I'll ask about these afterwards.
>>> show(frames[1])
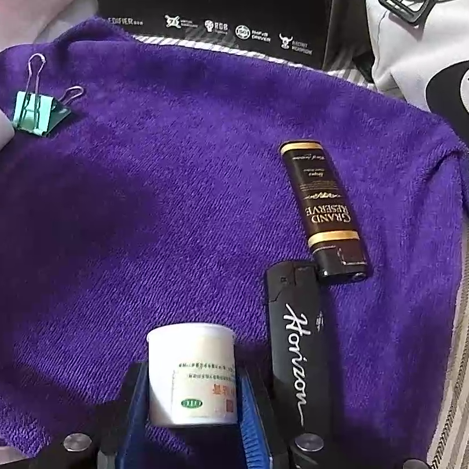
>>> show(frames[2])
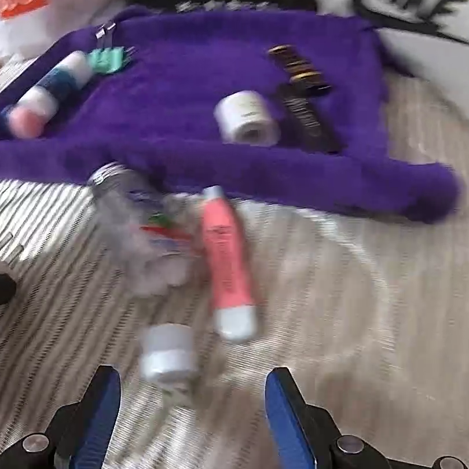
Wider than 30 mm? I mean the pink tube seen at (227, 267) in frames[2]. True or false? False
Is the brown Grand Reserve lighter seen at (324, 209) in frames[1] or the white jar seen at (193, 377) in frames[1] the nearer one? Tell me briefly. The white jar, it seems.
